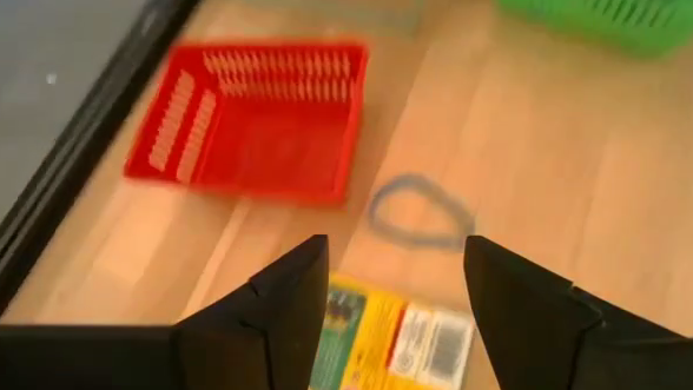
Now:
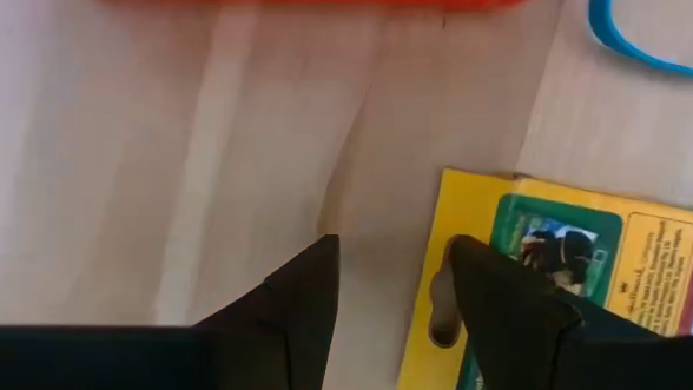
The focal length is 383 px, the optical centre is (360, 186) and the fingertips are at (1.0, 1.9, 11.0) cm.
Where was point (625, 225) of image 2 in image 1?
[369, 296]
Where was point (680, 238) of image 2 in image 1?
[392, 307]
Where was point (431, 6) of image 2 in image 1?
[313, 207]
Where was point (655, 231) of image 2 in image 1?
[382, 301]
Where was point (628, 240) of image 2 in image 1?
[370, 304]
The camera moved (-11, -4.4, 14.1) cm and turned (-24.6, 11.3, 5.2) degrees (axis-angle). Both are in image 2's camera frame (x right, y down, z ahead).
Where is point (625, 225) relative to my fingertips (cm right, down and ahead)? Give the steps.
Same point in image 1: (369, 296)
Lens distortion: small
Corrected for the turn = (369, 296) rotated by (24.6, -11.3, -5.2) degrees = (295, 131)
Disparity in x = 295 − 625 = -330 px
Pixels from centre = 295 − 360 = -65 px
Depth = (focal length × move right − pixels from centre × move ahead) ÷ disparity = (383 × (-11) − (-65) × 14.1) ÷ (-330) = (-4213 − (-916.5)) ÷ (-330) = -3296.5 ÷ (-330) = 10.0 cm
Right of the camera = (x − centre x) × depth ÷ focal length = (625 − 360) × 10.0 ÷ 383 = 6.9 cm
Down from the camera = (y − centre y) × depth ÷ focal length = (225 − 186) × 10.0 ÷ 383 = 1.0 cm
Offset = (right, down, depth) − fingertips = (6.9, 1.0, 10.0) − (1.0, 1.9, 11.0) = (5.9, -0.9, -1.0) cm
Would closing now pinch that exact spot? no
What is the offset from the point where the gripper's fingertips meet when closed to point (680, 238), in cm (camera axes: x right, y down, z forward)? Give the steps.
Same point in image 1: (392, 307)
Lens distortion: small
Corrected for the turn = (392, 307) rotated by (24.6, -11.3, -5.2) degrees = (318, 138)
Disparity in x = 318 − 680 = -362 px
Pixels from centre = 318 − 360 = -42 px
Depth = (focal length × move right − pixels from centre × move ahead) ÷ disparity = (383 × (-11) − (-42) × 14.1) ÷ (-362) = (-4213 − (-592.2)) ÷ (-362) = -3620.8 ÷ (-362) = 10.0 cm
Right of the camera ≈ 8.5 cm
Down from the camera ≈ 1.4 cm
Offset = (right, down, depth) − fingertips = (8.5, 1.4, 10.0) − (1.0, 1.9, 11.0) = (7.5, -0.5, -1.0) cm
Would closing now pinch that exact spot? no
